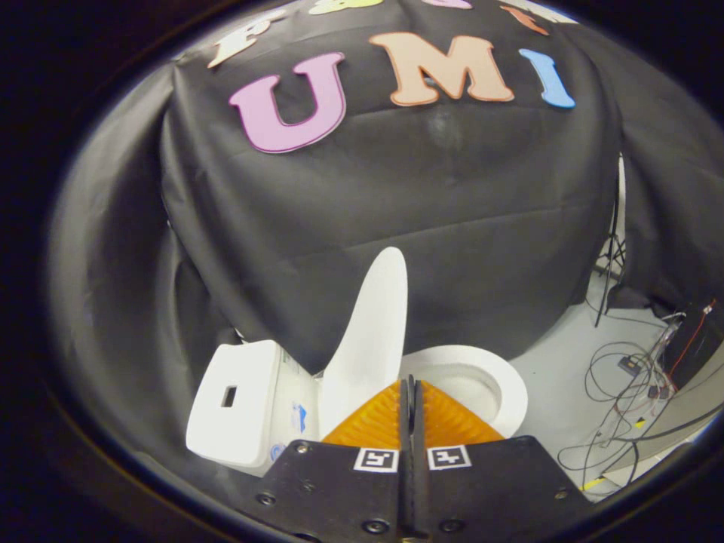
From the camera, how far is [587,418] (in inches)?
12.68

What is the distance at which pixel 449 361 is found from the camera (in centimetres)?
49.2

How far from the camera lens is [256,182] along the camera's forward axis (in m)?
0.538

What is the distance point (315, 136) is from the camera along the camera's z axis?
0.483 meters

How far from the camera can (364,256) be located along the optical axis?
612 mm

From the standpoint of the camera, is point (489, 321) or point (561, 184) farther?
point (489, 321)

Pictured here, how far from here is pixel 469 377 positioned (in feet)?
1.482

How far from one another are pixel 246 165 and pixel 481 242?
667mm

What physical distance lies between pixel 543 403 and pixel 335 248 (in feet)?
2.600

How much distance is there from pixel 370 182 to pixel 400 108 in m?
0.225

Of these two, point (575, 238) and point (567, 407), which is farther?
point (575, 238)

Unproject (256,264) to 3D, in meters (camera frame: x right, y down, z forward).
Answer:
(-0.295, -0.024, 0.629)

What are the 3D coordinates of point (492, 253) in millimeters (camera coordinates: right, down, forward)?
(349, -58, 591)

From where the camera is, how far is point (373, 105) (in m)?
0.434

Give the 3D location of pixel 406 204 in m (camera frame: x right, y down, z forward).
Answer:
(0.099, -0.184, 0.549)

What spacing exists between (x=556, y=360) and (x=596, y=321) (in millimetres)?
292

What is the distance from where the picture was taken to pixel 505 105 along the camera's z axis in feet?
1.295

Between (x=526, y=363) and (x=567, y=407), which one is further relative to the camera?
(x=526, y=363)

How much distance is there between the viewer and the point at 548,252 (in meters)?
0.576

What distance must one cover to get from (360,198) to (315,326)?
17.25 inches

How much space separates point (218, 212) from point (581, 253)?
114.3cm
